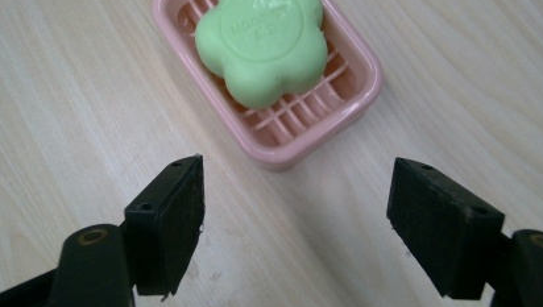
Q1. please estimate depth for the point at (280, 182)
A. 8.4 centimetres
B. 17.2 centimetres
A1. B. 17.2 centimetres

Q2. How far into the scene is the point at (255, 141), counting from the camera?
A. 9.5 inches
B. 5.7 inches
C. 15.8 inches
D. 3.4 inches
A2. B. 5.7 inches

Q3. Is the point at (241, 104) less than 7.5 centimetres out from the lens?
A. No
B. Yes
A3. A. No

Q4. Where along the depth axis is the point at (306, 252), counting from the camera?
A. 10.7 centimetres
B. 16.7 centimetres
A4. B. 16.7 centimetres

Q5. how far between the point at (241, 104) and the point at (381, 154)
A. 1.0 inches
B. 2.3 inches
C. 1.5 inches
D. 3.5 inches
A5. D. 3.5 inches

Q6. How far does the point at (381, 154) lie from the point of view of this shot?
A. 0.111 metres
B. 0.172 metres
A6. B. 0.172 metres

